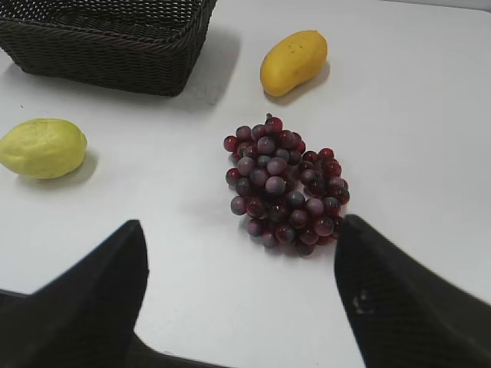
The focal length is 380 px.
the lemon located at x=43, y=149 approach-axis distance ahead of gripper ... 11.6in
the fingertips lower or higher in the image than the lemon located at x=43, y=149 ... lower
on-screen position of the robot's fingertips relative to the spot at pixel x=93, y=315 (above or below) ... above
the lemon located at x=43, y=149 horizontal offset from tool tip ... 8.4in left
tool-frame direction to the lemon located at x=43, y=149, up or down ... down
